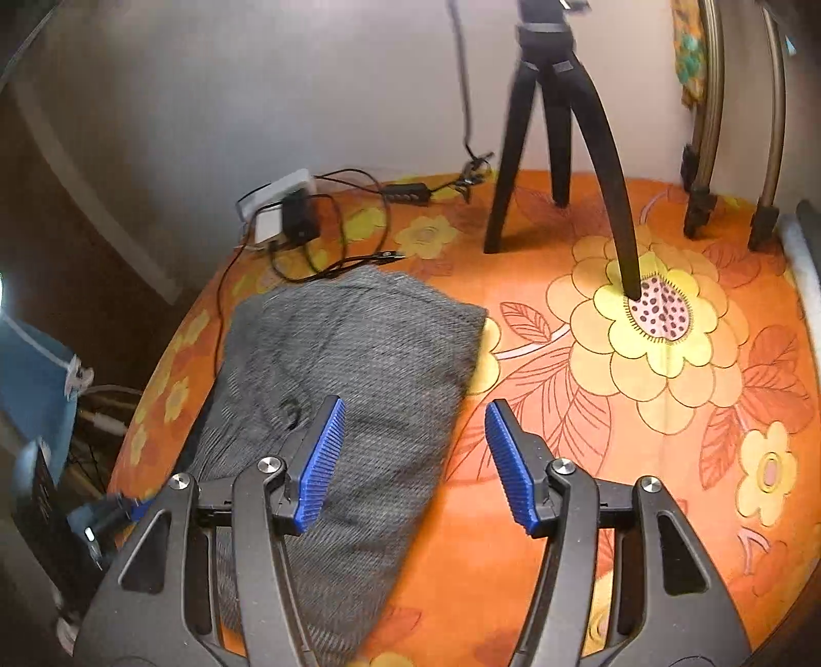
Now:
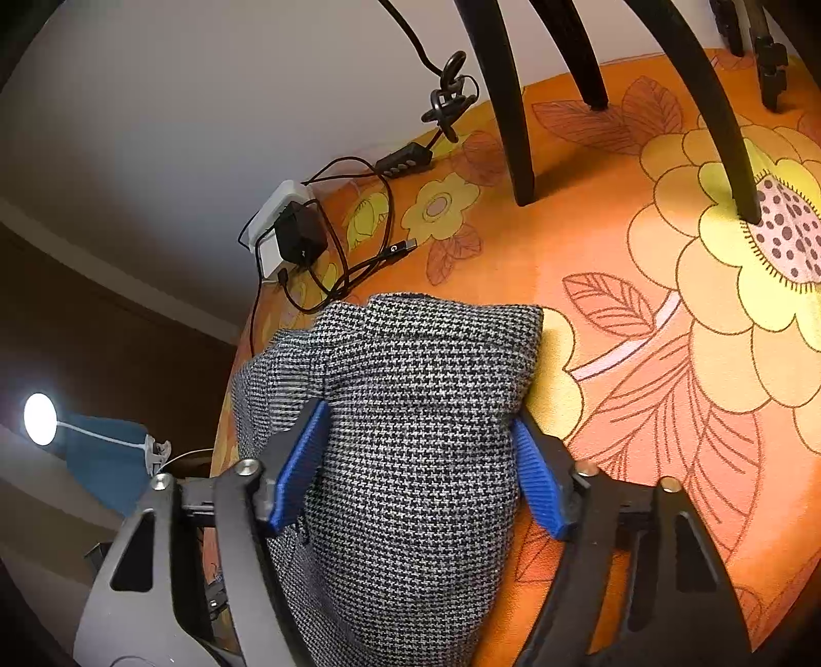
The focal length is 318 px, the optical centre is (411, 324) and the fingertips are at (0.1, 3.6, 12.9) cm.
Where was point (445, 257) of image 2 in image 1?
[423, 270]
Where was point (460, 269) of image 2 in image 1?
[432, 280]
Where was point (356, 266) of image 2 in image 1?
[350, 258]
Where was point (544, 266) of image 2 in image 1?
[490, 293]
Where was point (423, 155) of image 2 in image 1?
[425, 195]
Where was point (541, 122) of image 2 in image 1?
[517, 201]
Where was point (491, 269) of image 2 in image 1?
[455, 286]
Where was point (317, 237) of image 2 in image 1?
[316, 225]
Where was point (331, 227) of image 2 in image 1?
[328, 221]
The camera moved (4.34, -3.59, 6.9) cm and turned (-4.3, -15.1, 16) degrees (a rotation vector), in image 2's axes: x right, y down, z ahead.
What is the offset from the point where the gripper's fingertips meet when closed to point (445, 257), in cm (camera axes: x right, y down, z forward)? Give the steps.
Match in image 1: (423, 270)
Lens distortion: small
Corrected for the turn = (423, 270) rotated by (4.3, 15.1, -16) degrees = (489, 229)
Disparity in x = 489 − 445 = 44 px
Pixels from centre = 489 − 411 = 78 px
Depth = (focal length × move right − pixels from centre × move ahead) ÷ disparity = (318 × 4.34 − 78 × 6.9) ÷ 44 = (1380.12 − 538.2) ÷ 44 = 841.92 ÷ 44 = 19.1 cm
Right of the camera = (x − centre x) × depth ÷ focal length = (445 − 411) × 19.1 ÷ 318 = 2.0 cm
Down from the camera = (y − centre y) × depth ÷ focal length = (257 − 324) × 19.1 ÷ 318 = -4.0 cm
Offset = (right, down, depth) − fingertips = (2.0, -4.0, 19.1) − (0.1, 3.6, 12.9) = (1.9, -7.6, 6.2) cm
If I closed now, would that point be between the fingertips? no
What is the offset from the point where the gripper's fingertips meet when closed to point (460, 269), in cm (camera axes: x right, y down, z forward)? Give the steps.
Match in image 1: (432, 280)
Lens distortion: small
Corrected for the turn = (432, 280) rotated by (4.3, 15.1, -16) degrees = (502, 236)
Disparity in x = 502 − 460 = 42 px
Pixels from centre = 502 − 411 = 91 px
Depth = (focal length × move right − pixels from centre × move ahead) ÷ disparity = (318 × 4.34 − 91 × 6.9) ÷ 42 = (1380.12 − 627.9) ÷ 42 = 752.22 ÷ 42 = 17.9 cm
Right of the camera = (x − centre x) × depth ÷ focal length = (460 − 411) × 17.9 ÷ 318 = 2.8 cm
Down from the camera = (y − centre y) × depth ÷ focal length = (269 − 324) × 17.9 ÷ 318 = -3.1 cm
Offset = (right, down, depth) − fingertips = (2.8, -3.1, 17.9) − (0.1, 3.6, 12.9) = (2.7, -6.7, 5.0) cm
If I closed now, would that point be between the fingertips? no
